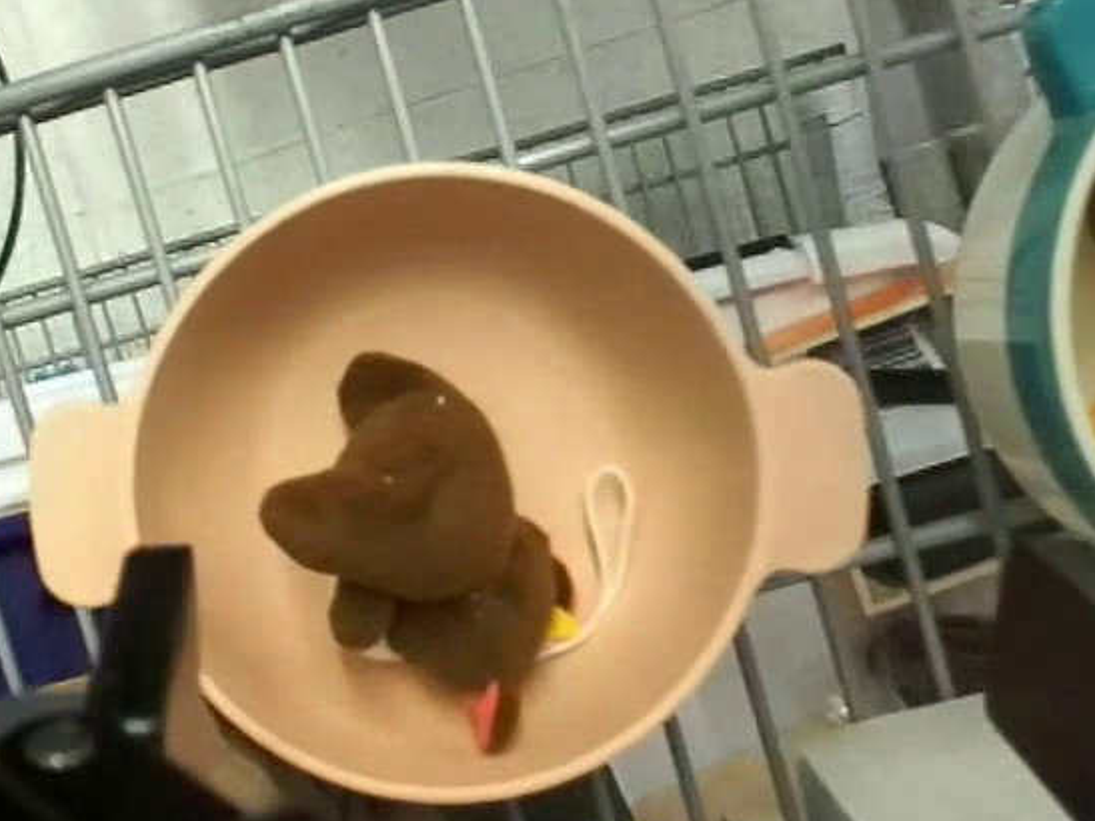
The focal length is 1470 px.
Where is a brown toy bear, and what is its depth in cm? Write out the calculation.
Location: (399, 521)
Edge pixels: (358, 649), (500, 448)
Span in the image = √((500 - 358)² + (649 - 448)²) = 246 px
Real span ≈ 4.6 cm
Distance from the camera = focal length · real span / span in the image = 1470 · 4.6 / 246 = 27.5 cm
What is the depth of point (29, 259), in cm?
103.1
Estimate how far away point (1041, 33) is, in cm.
25.5
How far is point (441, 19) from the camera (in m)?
0.996
